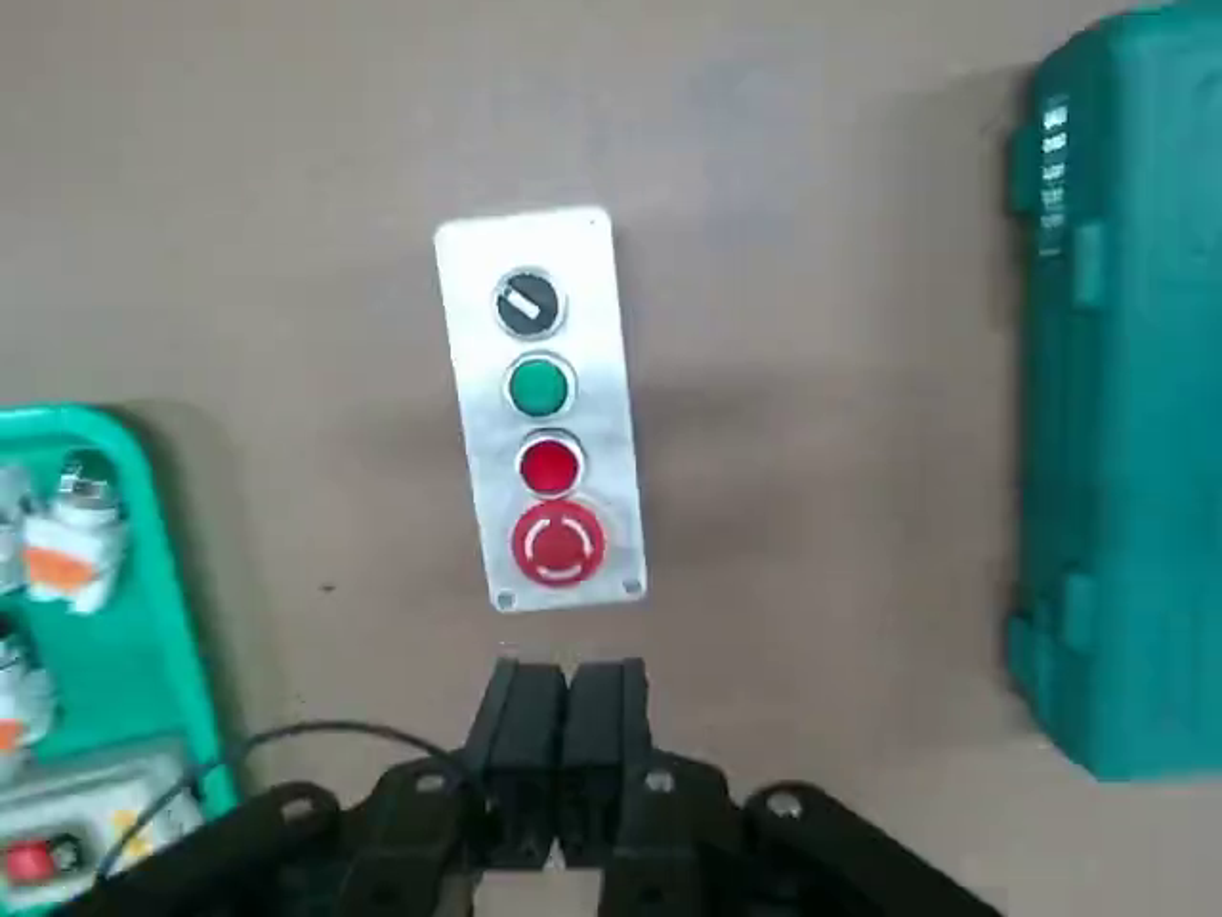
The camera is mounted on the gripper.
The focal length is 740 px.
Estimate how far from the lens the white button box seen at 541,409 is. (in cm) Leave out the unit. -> 30.1
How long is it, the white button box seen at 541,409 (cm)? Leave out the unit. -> 16.5
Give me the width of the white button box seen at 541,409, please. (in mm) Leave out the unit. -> 70
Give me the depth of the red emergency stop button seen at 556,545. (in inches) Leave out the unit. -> 12.1
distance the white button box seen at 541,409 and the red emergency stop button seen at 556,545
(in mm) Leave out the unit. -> 56
